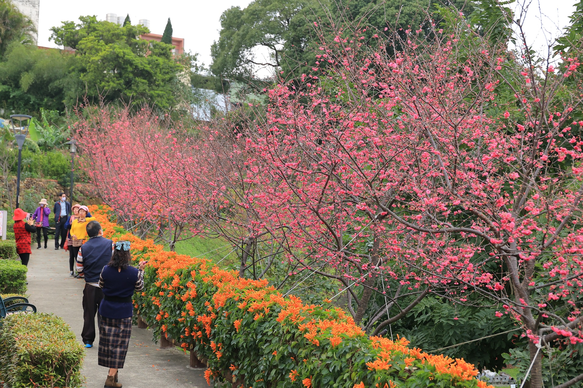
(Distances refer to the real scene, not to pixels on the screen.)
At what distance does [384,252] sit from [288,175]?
5.04 ft

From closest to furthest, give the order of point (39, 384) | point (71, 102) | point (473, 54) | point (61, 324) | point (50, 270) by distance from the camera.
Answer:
point (39, 384), point (61, 324), point (473, 54), point (50, 270), point (71, 102)

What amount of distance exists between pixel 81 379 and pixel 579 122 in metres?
4.92

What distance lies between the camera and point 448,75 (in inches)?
261

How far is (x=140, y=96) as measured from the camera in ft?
107

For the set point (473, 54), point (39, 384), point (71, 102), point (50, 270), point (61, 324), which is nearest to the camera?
point (39, 384)

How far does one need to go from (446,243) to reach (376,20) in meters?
18.0

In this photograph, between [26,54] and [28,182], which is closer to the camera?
[28,182]

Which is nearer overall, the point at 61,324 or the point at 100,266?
the point at 61,324

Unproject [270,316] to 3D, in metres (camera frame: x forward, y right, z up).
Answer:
(4.79, -0.19, -1.15)

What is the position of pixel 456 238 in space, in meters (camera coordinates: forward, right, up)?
(6.91, 2.24, -0.61)

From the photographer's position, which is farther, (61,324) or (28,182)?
(28,182)

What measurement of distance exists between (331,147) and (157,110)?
24.5m

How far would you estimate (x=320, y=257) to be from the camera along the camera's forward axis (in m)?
6.18

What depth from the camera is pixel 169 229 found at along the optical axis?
10.7 m

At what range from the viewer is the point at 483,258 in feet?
21.8

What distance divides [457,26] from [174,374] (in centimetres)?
548

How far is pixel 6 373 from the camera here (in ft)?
14.3

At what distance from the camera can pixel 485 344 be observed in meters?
6.75

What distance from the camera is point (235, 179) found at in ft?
24.8

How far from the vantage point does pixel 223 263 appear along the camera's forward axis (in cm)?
1378

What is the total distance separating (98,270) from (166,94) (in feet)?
92.1

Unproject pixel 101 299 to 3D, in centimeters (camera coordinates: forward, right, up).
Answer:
(704, -263, -146)
